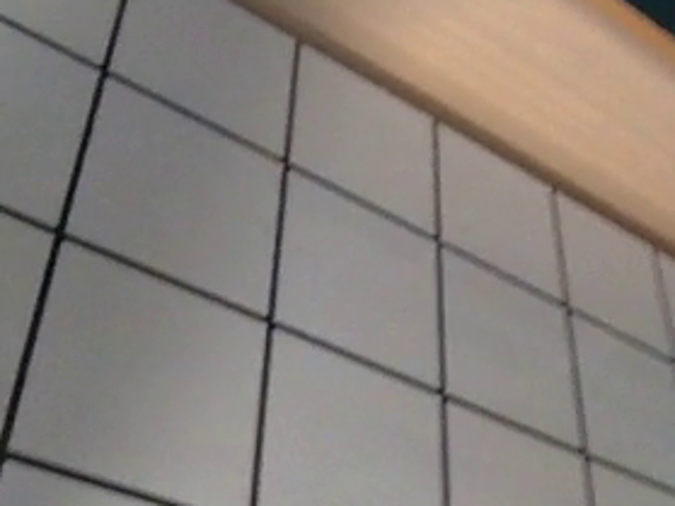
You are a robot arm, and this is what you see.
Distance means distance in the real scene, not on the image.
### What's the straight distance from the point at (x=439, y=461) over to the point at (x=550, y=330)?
Approximately 0.144 m.

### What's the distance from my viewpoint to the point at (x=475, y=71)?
0.605 m, roughly.

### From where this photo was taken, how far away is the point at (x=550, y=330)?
Roughly 0.553 m.

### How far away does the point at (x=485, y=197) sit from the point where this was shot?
I'd say 0.585 m.

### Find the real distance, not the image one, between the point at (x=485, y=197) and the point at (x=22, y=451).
About 0.341 m apart.

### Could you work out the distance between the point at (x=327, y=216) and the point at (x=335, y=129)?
About 0.066 m apart.

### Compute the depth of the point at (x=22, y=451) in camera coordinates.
It's 0.328 m away.

